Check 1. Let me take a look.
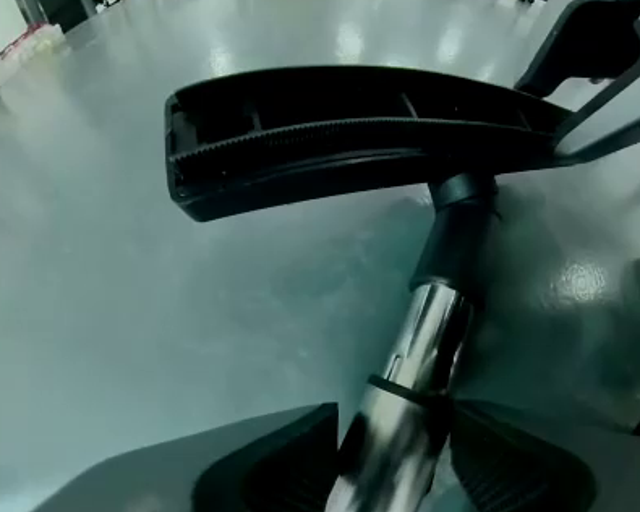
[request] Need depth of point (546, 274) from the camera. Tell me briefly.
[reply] Roughly 13 cm.
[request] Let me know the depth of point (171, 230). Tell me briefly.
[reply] Depth: 19 cm.
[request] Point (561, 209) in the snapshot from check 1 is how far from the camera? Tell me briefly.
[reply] Its depth is about 15 cm.
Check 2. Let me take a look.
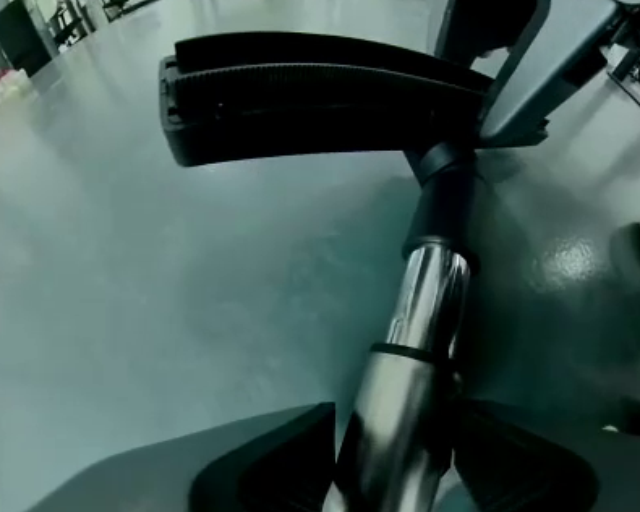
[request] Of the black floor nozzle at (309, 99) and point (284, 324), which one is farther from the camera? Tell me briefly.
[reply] Point (284, 324) sits farther back.
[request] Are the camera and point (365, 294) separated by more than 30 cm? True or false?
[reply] False
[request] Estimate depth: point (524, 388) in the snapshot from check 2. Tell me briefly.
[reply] That's 10 cm.
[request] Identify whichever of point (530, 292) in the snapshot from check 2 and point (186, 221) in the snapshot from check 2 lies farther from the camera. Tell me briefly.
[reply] Probably point (186, 221) in the snapshot from check 2.
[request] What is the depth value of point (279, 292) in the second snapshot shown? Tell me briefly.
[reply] The camera is 15 cm from point (279, 292) in the second snapshot shown.
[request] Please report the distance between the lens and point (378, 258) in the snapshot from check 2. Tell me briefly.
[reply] Approximately 15 cm.
